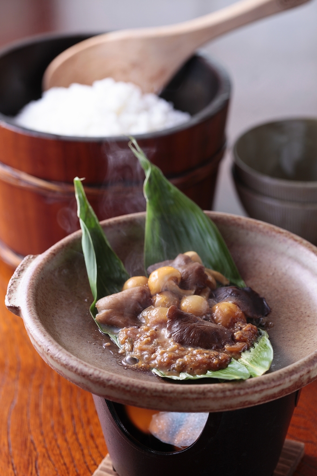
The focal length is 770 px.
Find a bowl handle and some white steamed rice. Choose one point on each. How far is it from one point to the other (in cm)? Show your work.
Bowl handle: pixel (16, 284), depth ≈ 45.1 cm
White steamed rice: pixel (99, 110), depth ≈ 67.9 cm
Difference across the image ≈ 14.4 cm
Depth difference = 67.9 − 45.1 = 22.8 cm
Distance = √(difference across the image² + depth difference²) = √(14.4² + 22.8²) = 27.0 cm
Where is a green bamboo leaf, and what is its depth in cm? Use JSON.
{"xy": [98, 255], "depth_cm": 48.3}
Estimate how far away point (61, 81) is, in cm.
75.7
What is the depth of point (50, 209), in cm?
64.8
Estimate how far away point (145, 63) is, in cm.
73.5
